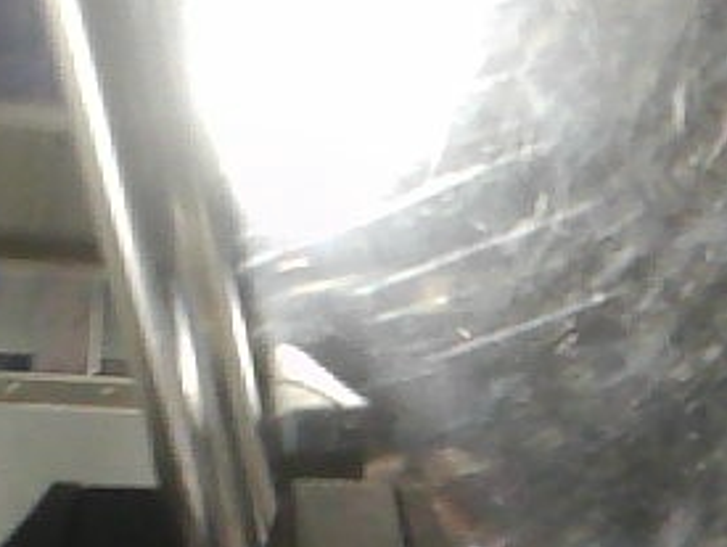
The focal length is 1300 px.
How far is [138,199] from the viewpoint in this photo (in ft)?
0.62

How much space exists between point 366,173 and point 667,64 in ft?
0.15

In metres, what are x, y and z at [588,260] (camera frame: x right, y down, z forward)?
(0.028, -0.002, 0.170)

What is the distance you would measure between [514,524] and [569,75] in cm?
7.6

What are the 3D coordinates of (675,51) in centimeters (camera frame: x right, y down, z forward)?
(3.9, -2.8, 17.2)

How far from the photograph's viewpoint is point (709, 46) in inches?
6.79

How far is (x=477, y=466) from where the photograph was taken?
201 millimetres

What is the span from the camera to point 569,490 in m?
0.19

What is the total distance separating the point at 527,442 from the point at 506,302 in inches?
0.88

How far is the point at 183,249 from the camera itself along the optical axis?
7.62 inches

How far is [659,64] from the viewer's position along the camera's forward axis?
6.75 inches

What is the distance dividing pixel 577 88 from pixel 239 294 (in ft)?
0.21

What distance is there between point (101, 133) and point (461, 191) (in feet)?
0.17

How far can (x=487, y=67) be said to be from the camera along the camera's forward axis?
181 millimetres

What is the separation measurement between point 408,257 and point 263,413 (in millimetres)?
41

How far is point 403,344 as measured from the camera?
0.638ft

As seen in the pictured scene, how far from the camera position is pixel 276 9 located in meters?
0.20

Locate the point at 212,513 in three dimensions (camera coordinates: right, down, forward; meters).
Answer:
(-0.013, 0.020, 0.109)
